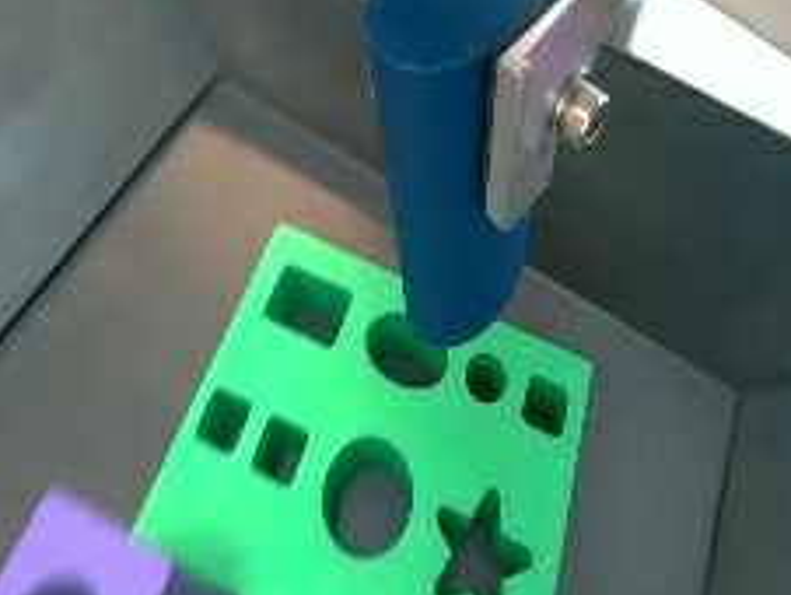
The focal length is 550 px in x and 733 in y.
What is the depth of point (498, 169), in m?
0.128
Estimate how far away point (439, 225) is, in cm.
14.7
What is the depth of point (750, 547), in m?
0.338
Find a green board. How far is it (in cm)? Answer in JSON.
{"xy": [383, 502], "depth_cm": 36.3}
